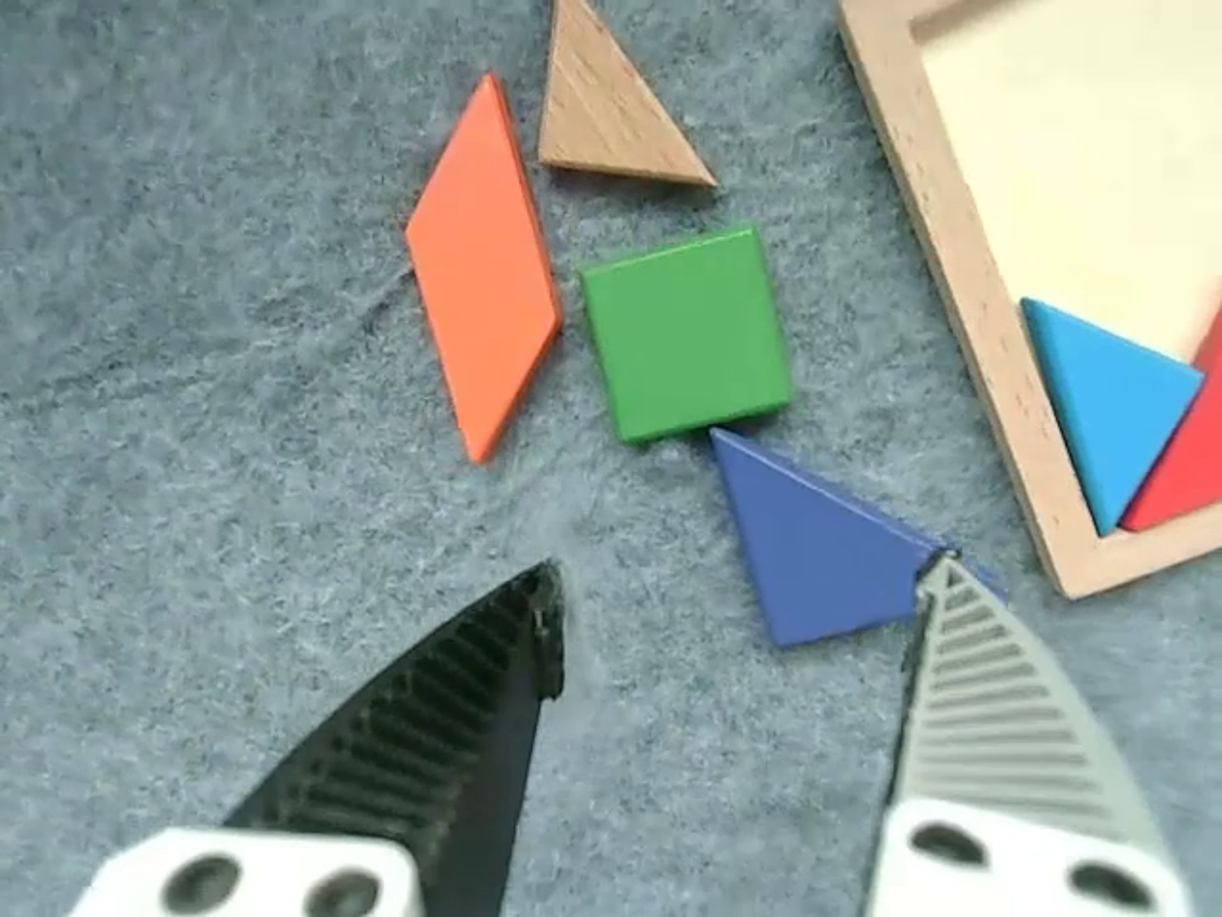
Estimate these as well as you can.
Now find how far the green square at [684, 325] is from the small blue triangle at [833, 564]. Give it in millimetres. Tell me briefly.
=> Around 56 mm, point to point.
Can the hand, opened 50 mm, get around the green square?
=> Yes.
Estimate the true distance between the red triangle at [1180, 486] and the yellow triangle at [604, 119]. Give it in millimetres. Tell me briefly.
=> Somewhere around 128 mm.
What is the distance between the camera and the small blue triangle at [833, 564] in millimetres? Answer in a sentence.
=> Its depth is about 173 mm.
